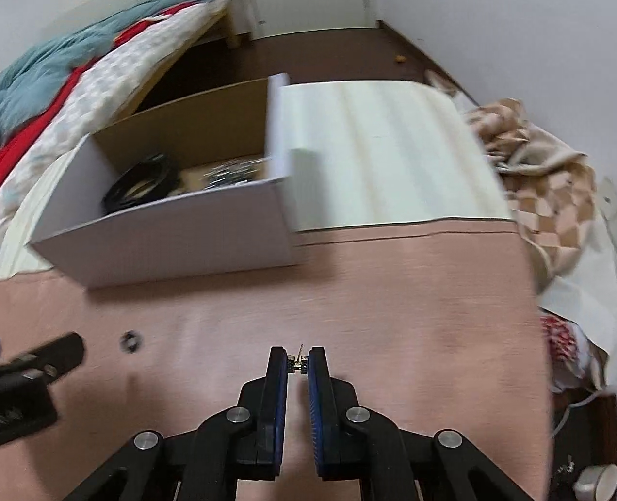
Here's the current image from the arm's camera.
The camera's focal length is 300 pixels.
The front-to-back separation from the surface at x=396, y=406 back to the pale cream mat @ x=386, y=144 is 106 millimetres.
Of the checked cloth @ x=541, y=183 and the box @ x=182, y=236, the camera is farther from the checked cloth.
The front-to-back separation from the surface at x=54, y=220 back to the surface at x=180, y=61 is 1602 millimetres.
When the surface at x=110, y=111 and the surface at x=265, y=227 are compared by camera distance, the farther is the surface at x=110, y=111.
